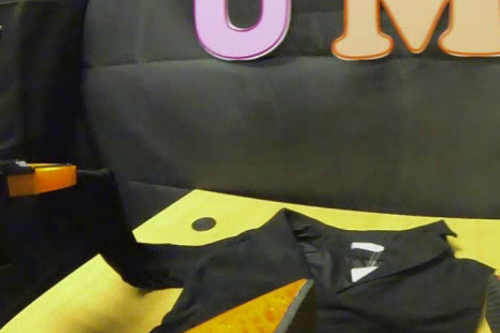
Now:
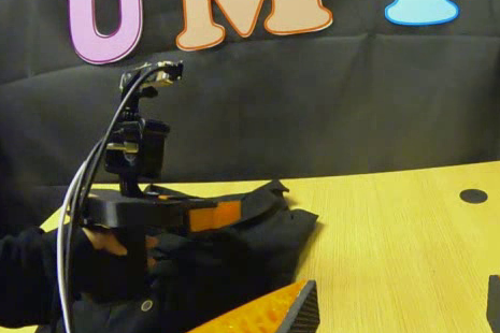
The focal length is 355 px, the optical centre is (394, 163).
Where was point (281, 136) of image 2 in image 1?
[444, 170]
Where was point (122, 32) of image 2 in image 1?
[262, 27]
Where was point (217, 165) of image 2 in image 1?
[362, 193]
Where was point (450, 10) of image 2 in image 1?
out of view
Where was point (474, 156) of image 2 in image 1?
out of view
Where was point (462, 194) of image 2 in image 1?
out of view
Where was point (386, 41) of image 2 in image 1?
out of view
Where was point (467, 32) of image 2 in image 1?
out of view
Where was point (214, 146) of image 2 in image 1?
[363, 171]
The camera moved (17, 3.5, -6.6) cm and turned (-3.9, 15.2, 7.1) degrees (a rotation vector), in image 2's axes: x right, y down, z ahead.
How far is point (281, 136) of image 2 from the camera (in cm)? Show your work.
In image 1: (444, 170)
Lens distortion: too large to triangulate
Depth by eye ~ 78.5 cm
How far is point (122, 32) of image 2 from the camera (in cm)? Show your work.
In image 1: (262, 27)
Lens distortion: too large to triangulate
Depth by eye ~ 60.1 cm
